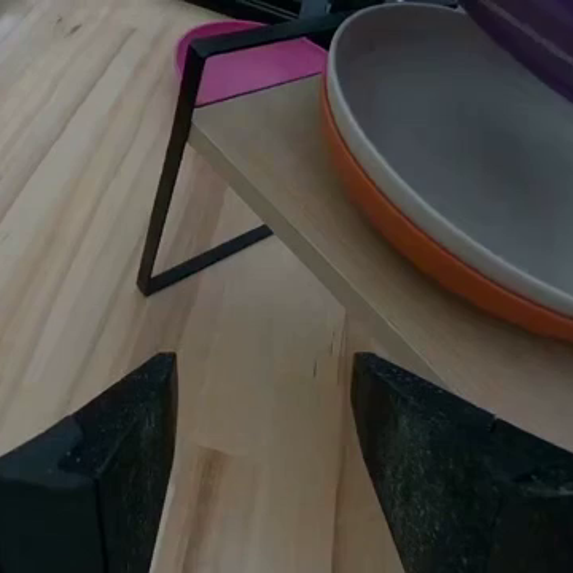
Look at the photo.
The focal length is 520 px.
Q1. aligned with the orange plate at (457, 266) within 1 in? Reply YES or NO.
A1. NO

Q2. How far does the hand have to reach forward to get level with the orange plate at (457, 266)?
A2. 7 cm in the pointing direction.

